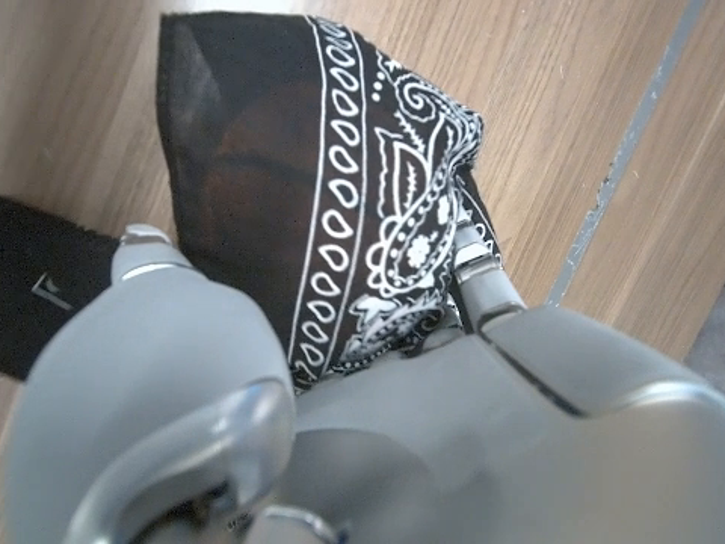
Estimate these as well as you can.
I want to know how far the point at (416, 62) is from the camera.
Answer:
22.6 centimetres.
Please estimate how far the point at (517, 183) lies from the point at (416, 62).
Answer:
12.1 centimetres.
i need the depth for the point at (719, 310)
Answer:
44.3 centimetres.
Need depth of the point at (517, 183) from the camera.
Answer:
28.2 centimetres.
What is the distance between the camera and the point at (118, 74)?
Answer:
15.7 centimetres.
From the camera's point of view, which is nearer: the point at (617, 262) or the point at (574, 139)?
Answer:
The point at (574, 139).
